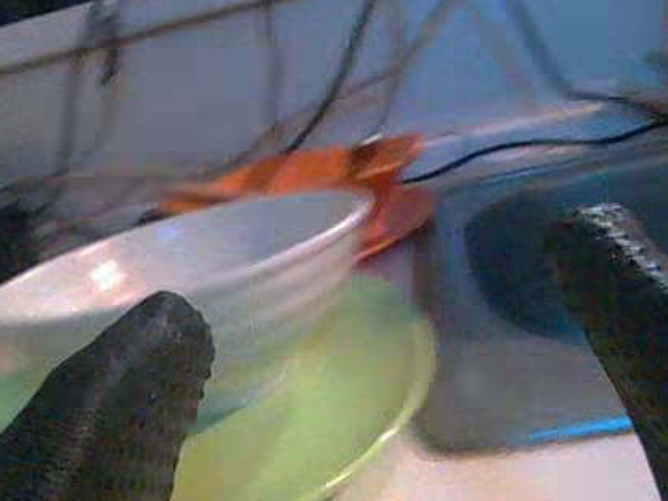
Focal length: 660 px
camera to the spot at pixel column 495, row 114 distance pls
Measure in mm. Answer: Around 648 millimeters
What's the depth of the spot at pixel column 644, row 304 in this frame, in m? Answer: Around 0.080 meters
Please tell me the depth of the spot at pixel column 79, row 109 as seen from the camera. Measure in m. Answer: Around 0.692 meters
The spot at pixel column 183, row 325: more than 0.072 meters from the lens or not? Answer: Yes
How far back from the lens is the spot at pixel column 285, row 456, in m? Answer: Around 0.230 meters
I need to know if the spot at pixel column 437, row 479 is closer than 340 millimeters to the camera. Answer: Yes
